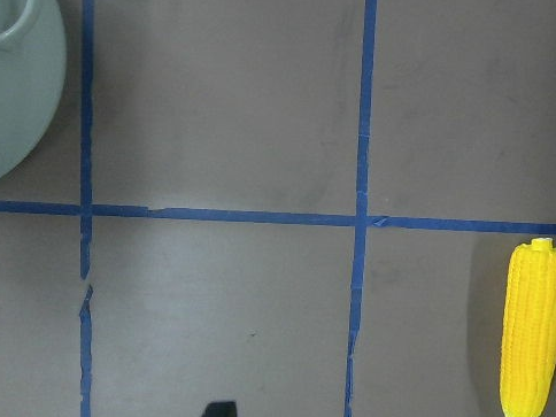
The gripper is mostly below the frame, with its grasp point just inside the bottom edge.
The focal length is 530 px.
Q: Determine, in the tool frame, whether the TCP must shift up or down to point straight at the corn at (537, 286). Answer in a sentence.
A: To aim directly at the corn at (537, 286), the end effector must shift, in its own frame, down.
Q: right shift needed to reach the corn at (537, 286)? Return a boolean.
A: true
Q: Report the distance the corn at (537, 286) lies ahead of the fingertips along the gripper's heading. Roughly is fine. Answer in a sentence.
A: The forward distance from the fingertips along the approach axis to the corn at (537, 286) is 0.28 m.
